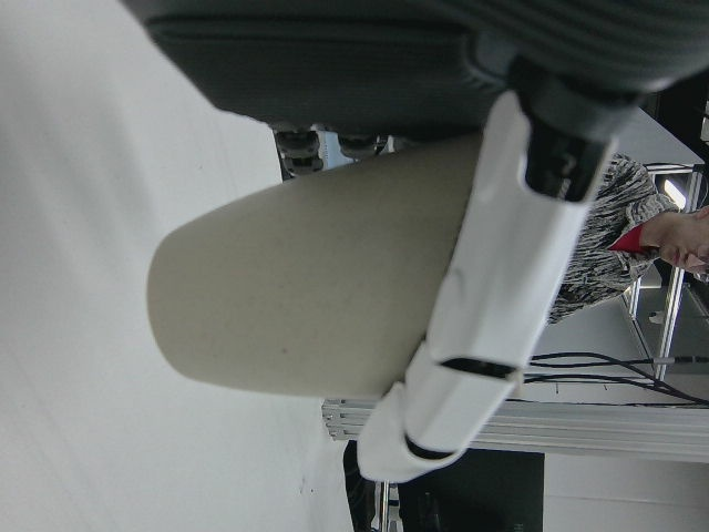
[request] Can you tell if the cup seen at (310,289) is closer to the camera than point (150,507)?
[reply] Yes
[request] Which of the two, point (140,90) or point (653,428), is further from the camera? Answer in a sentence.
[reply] Point (653,428) is further away.
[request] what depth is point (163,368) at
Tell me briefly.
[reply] Estimated at 14.5 inches.
